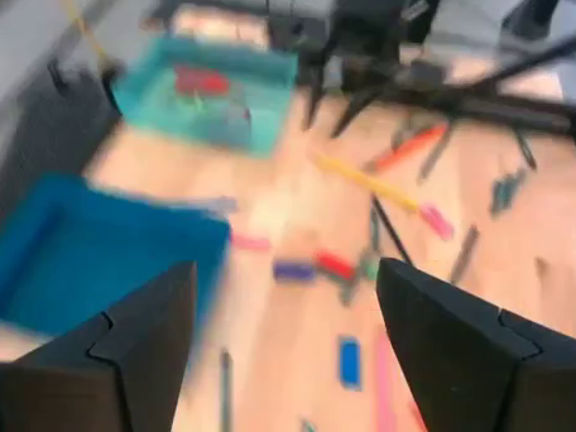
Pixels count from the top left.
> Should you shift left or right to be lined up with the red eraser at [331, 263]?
Right.
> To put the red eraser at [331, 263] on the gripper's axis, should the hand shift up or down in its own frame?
Down.
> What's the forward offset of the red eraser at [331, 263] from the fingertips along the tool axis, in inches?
About 14.6 in.
